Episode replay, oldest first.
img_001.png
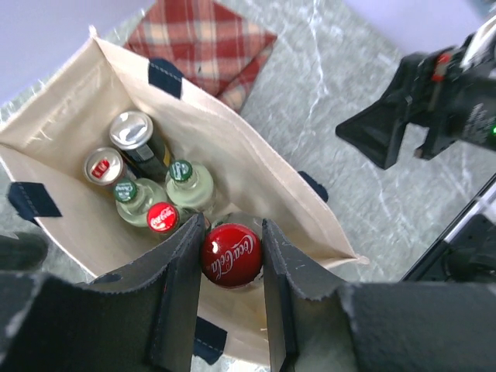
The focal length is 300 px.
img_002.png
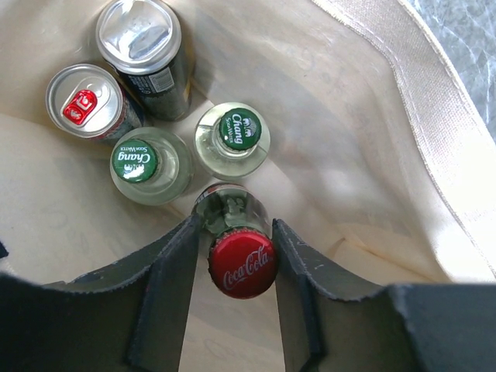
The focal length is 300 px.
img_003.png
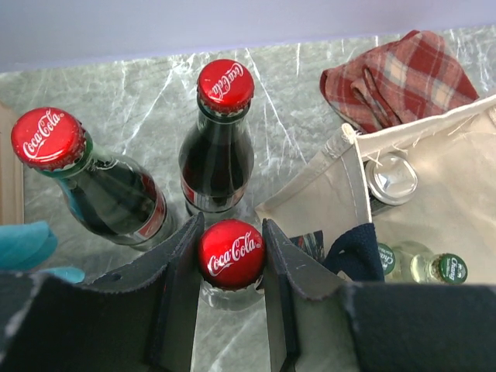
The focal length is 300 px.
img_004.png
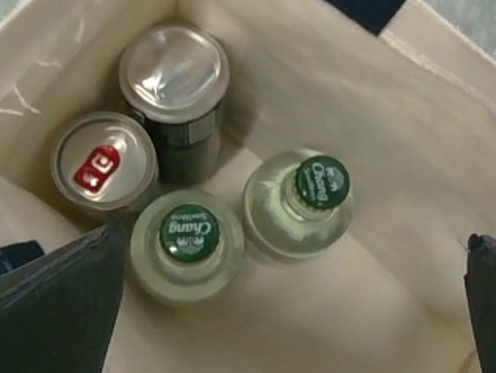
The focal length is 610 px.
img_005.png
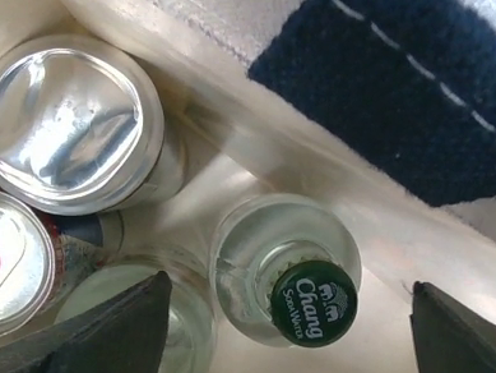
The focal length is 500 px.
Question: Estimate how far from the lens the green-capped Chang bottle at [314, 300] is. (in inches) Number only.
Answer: 5.7

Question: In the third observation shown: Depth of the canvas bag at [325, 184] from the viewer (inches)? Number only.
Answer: 9.1

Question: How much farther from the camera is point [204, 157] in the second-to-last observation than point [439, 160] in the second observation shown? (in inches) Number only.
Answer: 10.0

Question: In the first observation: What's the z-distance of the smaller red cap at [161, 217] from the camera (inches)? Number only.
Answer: 10.4

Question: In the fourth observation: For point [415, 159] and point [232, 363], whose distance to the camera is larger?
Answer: point [232, 363]

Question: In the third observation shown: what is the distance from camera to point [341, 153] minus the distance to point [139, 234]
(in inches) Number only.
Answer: -2.1

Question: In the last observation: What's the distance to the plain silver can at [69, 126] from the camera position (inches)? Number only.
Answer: 6.2

